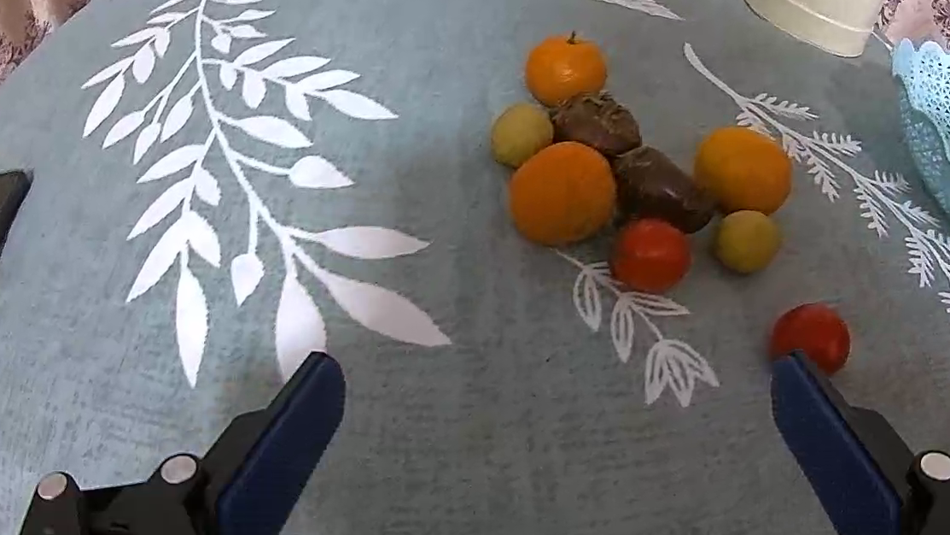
Q: Which way should a wrist camera swing, left or right, to re-center its view from the orange located at (x=561, y=195) to the tomato located at (x=817, y=330)?
A: Right
Q: Suppose the tomato located at (x=817, y=330) and the orange located at (x=561, y=195) swapped spots. In the image, which side of the orange located at (x=561, y=195) would the tomato located at (x=817, y=330) then be on: right or left?
A: Left
Q: Cutting away the image from the top down, is the tomato located at (x=817, y=330) gone before the orange located at (x=561, y=195)?
A: No
